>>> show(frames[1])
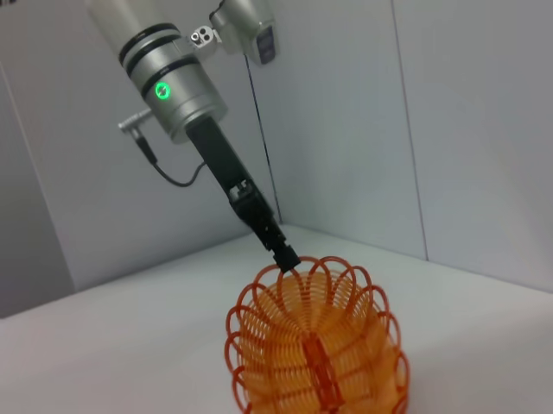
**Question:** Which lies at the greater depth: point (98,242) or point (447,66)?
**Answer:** point (98,242)

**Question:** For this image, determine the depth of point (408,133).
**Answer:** 648 mm

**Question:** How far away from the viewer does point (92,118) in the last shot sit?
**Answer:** 852 mm

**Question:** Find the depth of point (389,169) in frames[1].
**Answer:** 701 mm

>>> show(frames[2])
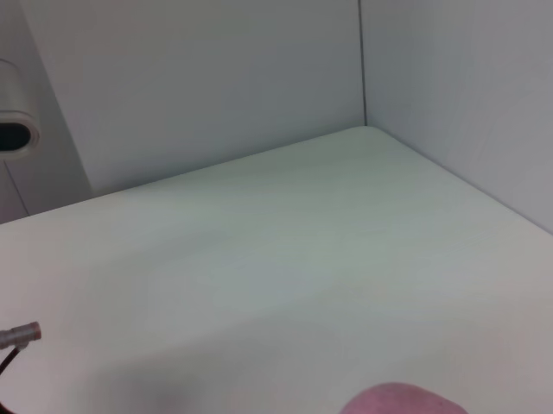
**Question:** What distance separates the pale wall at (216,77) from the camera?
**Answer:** 671 mm

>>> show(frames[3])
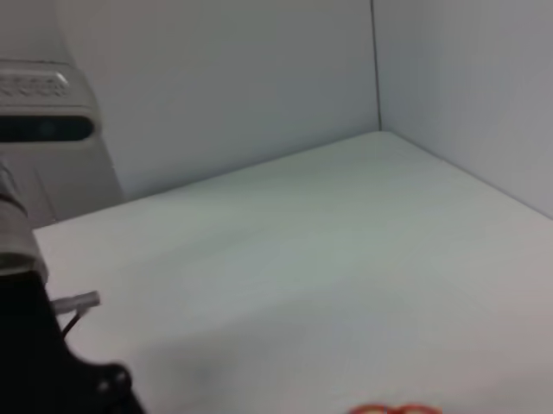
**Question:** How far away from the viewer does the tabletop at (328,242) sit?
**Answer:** 545 mm

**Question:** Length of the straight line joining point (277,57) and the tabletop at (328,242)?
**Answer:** 303 mm

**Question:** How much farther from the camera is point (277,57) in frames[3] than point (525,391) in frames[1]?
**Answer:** 316 mm

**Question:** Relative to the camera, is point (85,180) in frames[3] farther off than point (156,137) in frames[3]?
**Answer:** yes

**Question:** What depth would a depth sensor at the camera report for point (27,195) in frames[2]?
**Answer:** 920 mm

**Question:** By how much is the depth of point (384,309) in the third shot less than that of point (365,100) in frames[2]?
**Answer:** 318 mm

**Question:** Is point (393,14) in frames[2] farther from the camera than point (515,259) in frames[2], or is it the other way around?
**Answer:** point (393,14) in frames[2]

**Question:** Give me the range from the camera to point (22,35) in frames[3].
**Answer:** 671 mm

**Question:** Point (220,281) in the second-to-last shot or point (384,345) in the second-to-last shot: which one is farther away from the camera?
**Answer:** point (220,281) in the second-to-last shot

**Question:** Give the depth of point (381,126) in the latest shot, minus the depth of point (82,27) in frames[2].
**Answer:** 210 mm

